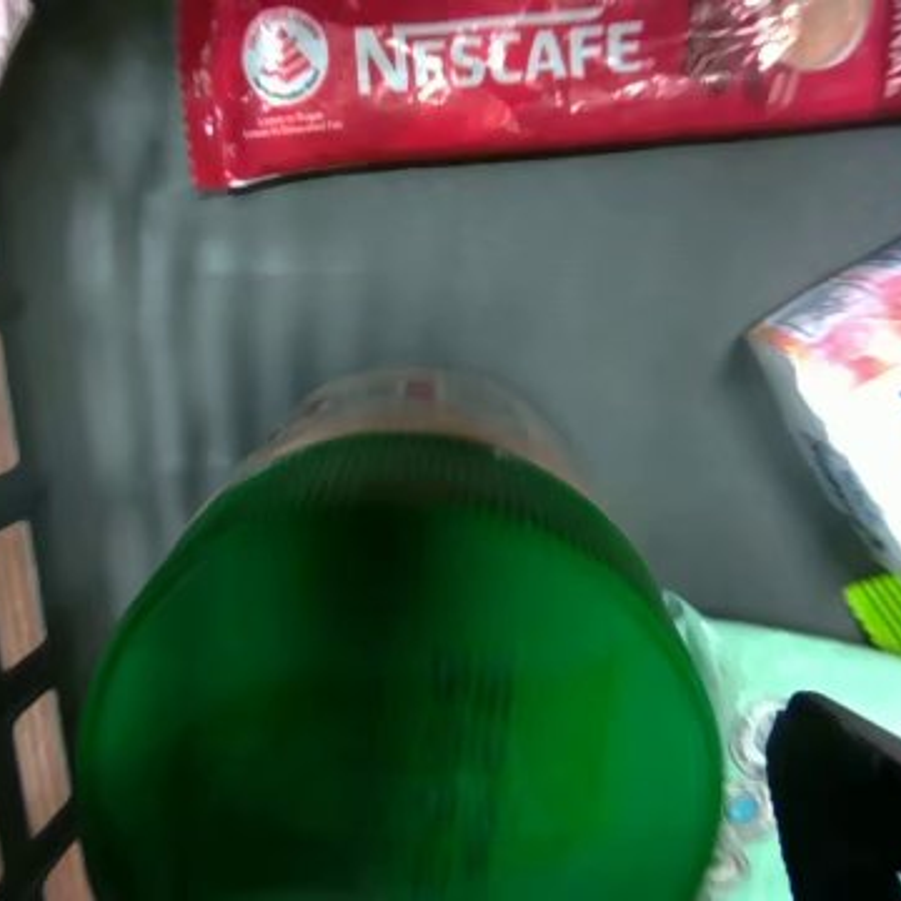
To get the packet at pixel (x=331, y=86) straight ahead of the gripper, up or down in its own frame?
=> Up.
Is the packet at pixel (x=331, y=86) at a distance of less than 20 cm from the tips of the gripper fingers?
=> Yes.
